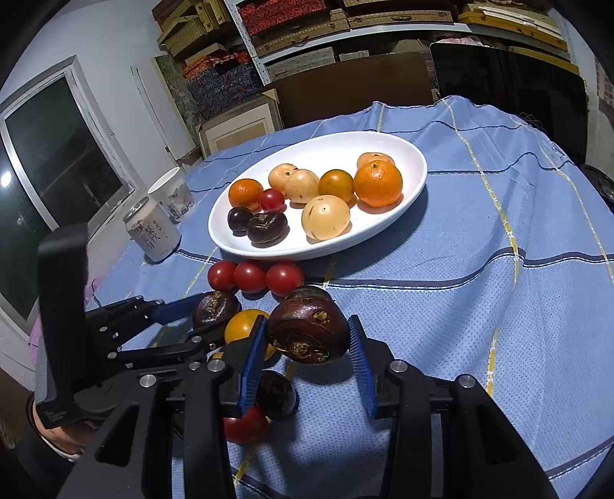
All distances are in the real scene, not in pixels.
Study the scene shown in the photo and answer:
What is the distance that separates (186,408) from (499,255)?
0.184 meters

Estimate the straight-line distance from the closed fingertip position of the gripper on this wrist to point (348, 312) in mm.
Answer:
44

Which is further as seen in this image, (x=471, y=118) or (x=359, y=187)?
(x=471, y=118)

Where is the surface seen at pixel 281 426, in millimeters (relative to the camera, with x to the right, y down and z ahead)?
(-17, 104, 122)

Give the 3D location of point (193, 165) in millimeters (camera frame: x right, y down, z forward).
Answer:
(-808, -679, 1425)

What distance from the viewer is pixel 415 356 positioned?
0.410 feet

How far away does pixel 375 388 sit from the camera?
0.066 meters

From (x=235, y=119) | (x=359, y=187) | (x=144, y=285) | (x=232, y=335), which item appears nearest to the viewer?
(x=232, y=335)

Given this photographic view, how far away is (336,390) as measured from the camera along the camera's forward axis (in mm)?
129

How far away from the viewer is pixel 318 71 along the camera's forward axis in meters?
0.936

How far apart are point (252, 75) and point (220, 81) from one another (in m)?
0.260

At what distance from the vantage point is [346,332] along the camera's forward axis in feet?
0.350

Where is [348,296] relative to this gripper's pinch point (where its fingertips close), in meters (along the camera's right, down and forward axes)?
(0.029, -0.011, 0.045)

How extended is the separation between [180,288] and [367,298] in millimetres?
214

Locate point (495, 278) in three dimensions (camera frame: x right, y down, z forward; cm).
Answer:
(11.8, 1.0, 11.5)

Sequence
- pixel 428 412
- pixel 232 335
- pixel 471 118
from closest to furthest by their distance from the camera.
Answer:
pixel 428 412, pixel 232 335, pixel 471 118

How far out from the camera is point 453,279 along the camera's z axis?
5.91 inches

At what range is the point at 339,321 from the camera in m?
0.107

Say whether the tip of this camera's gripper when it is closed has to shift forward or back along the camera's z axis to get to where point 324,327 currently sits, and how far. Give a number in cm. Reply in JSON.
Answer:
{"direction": "back", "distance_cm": 2.6}

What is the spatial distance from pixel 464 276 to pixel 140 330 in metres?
0.262

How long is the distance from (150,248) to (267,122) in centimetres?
116.9

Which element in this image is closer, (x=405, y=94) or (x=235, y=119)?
(x=405, y=94)

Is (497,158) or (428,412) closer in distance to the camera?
(428,412)

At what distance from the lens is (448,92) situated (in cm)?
74.3

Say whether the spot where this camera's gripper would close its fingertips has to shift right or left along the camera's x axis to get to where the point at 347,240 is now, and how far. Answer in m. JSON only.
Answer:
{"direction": "right", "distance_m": 0.026}

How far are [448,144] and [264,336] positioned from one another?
1.173 ft

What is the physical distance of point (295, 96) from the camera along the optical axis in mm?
1067
